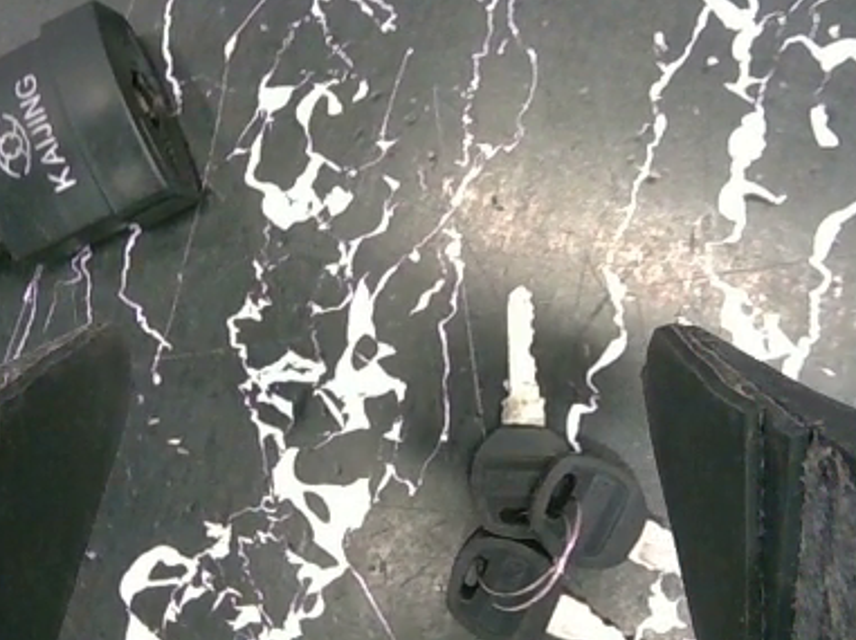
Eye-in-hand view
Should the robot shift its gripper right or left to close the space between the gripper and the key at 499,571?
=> Right.
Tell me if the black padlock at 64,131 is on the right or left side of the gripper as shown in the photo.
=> Left.
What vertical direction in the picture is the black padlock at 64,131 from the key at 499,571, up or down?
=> Up.
